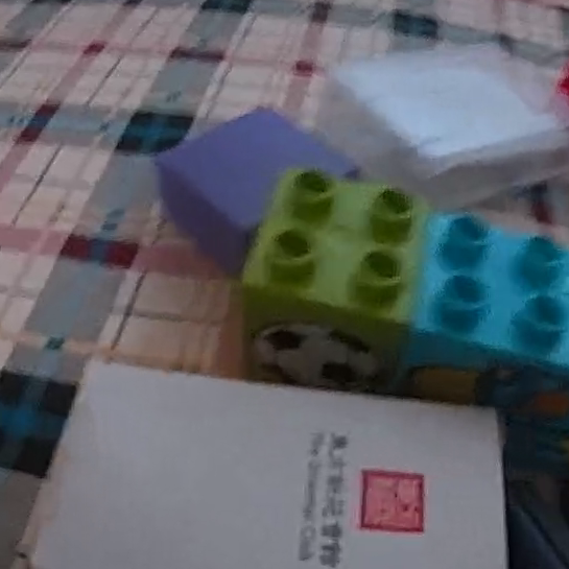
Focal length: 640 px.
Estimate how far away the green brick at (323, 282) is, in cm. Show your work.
True size ≈ 3.0 cm
Opposite edges: (244, 266), (414, 301)
Size in the image = sqrt((414 - 244)^2 + (301 - 266)^2) = 174 px
Distance from the camera = focal length * true size / size in the image = 640 * 3.0 / 174 = 11.0 cm
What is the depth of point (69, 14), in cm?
26.0
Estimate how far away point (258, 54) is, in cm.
23.2
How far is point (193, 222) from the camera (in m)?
0.158
